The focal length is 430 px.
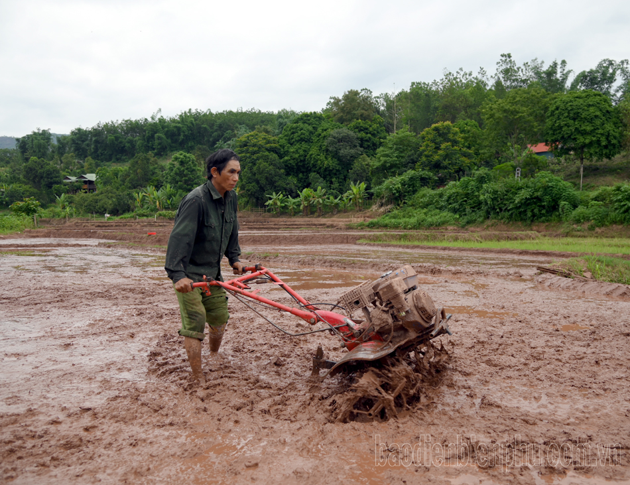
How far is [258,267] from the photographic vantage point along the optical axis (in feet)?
13.5

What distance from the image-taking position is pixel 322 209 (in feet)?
125

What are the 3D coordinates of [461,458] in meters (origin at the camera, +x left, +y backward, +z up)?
(-0.89, -2.59, -1.31)

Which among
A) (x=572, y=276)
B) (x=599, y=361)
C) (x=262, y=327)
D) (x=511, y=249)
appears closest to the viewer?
(x=599, y=361)

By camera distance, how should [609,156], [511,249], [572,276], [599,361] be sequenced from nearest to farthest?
[599,361] < [572,276] < [511,249] < [609,156]

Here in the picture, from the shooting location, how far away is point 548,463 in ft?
8.28

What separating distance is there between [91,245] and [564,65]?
167ft

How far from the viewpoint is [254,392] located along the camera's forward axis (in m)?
3.60

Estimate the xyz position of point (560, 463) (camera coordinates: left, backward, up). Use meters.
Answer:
(-1.45, -2.52, -1.30)

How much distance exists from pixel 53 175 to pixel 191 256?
63219 mm

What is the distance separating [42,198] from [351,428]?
61.5 metres

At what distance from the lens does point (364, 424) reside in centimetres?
299

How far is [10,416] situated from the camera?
3.17 m

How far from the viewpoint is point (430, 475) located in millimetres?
2439

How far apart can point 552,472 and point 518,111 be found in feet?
105

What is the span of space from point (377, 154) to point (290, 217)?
932 centimetres

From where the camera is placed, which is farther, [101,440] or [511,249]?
[511,249]

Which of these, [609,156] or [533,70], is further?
[533,70]

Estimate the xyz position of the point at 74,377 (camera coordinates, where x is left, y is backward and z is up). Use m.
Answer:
(2.25, -3.99, -1.26)

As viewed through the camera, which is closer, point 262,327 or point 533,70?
point 262,327

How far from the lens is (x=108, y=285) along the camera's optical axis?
29.9 ft

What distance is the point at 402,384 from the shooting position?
3.08 meters

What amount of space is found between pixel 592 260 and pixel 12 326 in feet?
35.5
